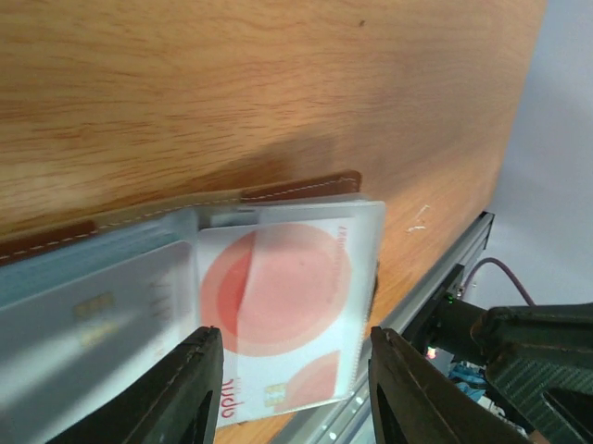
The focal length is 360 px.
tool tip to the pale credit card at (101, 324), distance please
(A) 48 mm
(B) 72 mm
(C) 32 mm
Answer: A
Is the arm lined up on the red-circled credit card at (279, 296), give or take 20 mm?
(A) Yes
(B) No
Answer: A
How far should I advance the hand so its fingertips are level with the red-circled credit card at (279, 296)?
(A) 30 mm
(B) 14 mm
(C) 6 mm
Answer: A
